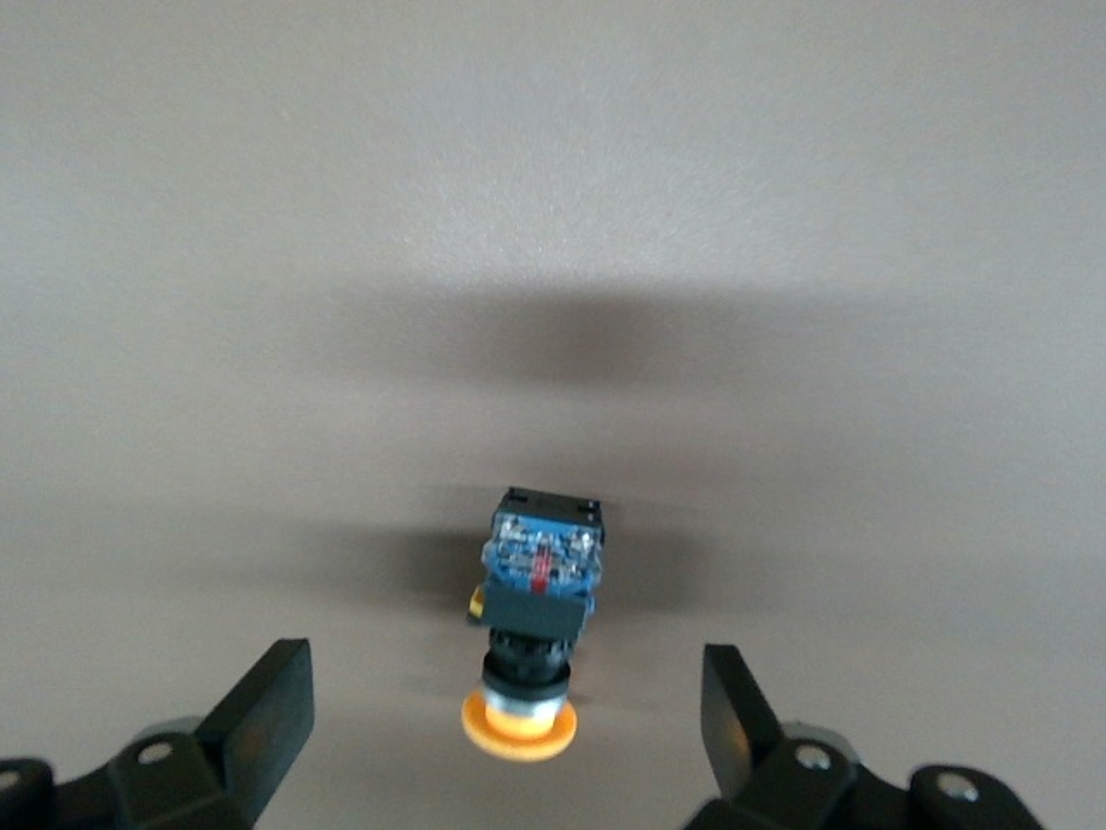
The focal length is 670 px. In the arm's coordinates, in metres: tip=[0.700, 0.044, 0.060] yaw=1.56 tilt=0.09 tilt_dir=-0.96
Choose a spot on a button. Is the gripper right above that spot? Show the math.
Button: pixel (536, 632)
Spot straight below the gripper: (529, 594)
Offset right in the image: about 0.002 m
Offset up in the image: about -0.012 m
Image right, in the arm's axes = (cos(yaw), sin(yaw)) = (cos(1.56), sin(1.56)) = (0.011, 1.000)
Image up, in the arm's axes = (-sin(yaw), cos(yaw)) = (-1.000, 0.011)
Move = offset right * image right + offset up * image up = 0.002 * (0.011, 1.000) + (-0.012) * (-1.000, 0.011) = (0.012, 0.002) m
New position = tip + move = (0.700, 0.044) + (0.012, 0.002) = (0.712, 0.046) m
Distance to move = sqrt(0.012^2 + 0.002^2) = 0.012 m
Lined up (within 0.02 m)? 0.012 < 0.02, so yes
